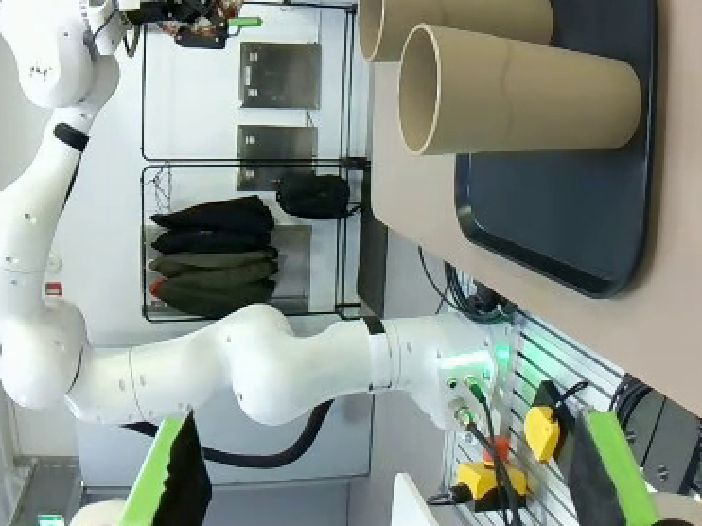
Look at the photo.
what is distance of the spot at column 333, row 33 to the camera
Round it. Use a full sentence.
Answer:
Relative to the camera, the spot at column 333, row 33 sits at a depth of 418 centimeters.
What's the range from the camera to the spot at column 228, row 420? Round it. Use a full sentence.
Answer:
The spot at column 228, row 420 lies at roughly 422 centimeters from the camera.
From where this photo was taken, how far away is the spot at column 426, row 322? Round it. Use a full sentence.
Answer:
From the look of it, the spot at column 426, row 322 is 102 centimeters from the camera.
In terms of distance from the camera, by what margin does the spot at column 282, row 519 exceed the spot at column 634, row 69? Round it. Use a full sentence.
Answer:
The front-to-back separation from the spot at column 634, row 69 back to the spot at column 282, row 519 is 439 centimeters.
